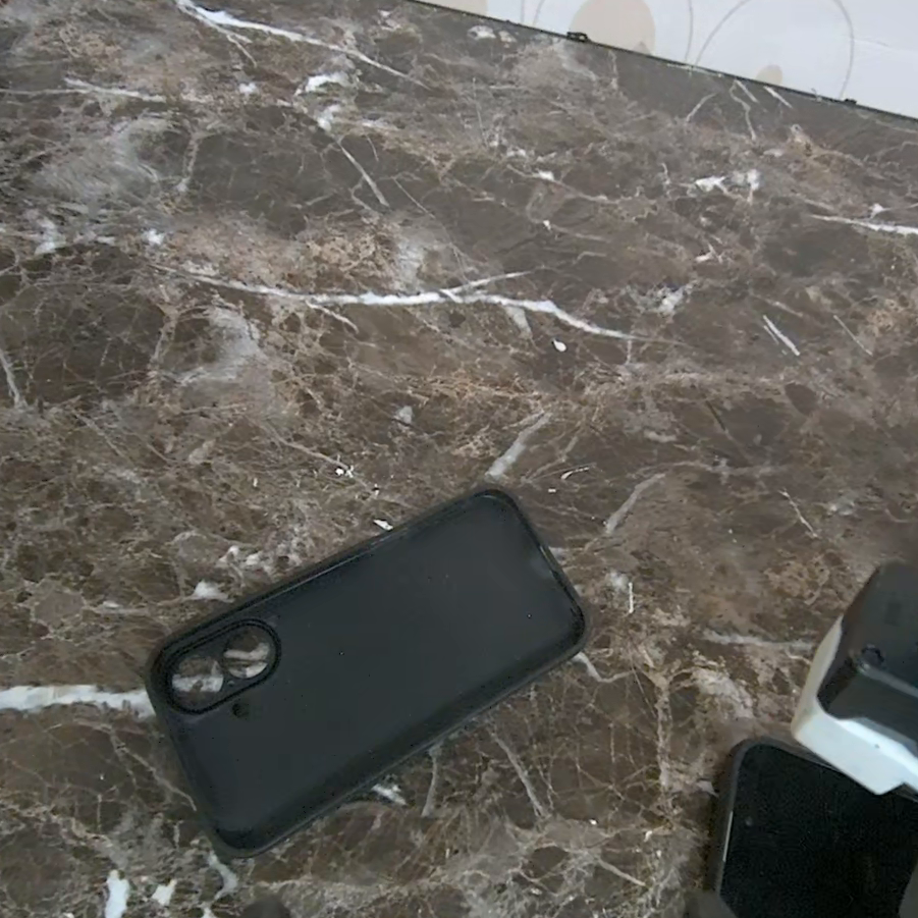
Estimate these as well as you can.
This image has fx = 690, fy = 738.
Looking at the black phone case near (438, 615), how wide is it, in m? about 0.074 metres
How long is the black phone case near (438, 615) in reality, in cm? about 15.1 centimetres
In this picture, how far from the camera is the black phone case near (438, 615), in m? about 0.260 metres
